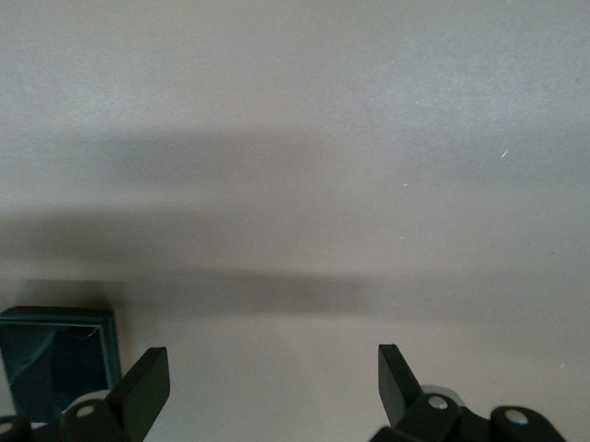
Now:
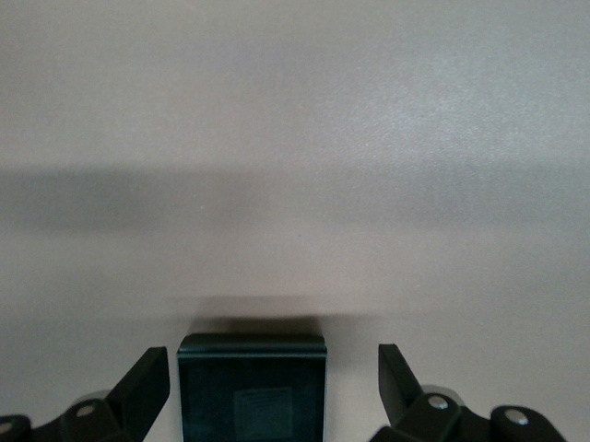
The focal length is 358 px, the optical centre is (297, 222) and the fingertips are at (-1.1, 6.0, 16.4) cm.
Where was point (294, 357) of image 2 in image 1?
[74, 326]
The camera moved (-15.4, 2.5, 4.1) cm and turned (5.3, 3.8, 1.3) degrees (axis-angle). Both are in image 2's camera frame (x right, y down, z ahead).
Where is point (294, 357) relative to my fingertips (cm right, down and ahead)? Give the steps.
Match in image 1: (74, 326)
Lens distortion: small
With the camera's turn undone = (74, 326) rotated by (-5.3, -3.8, -1.3) degrees = (34, 375)
Parallax in x = 34 - 294 = -260 px
Pixels from centre = 34 - 297 = -263 px
Depth = (focal length * move right - pixels from centre * move ahead) / parallax = (358 * (-15.4) - (-263) * 4.1) / (-260) = (-5513.2 - (-1078.3)) / (-260) = -4434.9 / (-260) = 17.1 cm
Right of the camera = (x - centre x) * depth / focal length = (294 - 297) * 17.1 / 358 = -0.1 cm
Down from the camera = (y - centre y) * depth / focal length = (357 - 222) * 17.1 / 358 = 6.4 cm
From the fingertips = (right, down, depth) - fingertips = (-0.1, 6.4, 17.1) - (-1.1, 6.0, 16.4) = (1.0, 0.4, 0.7) cm
Between the fingers? maybe
